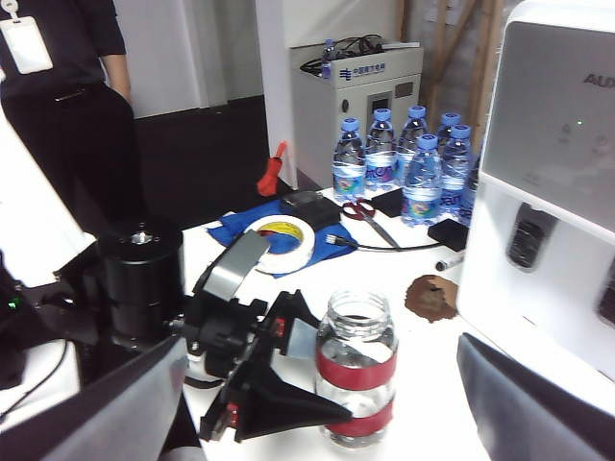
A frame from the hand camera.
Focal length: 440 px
For a viewer looking at a mirror reflection of this photo, which item sits on the left-hand side, the bottle located at [421, 191] or the tape roll located at [274, 263]?
the bottle
Which way should the gripper drift, right or left, to steer clear of the bottle located at [421, 191]?
left
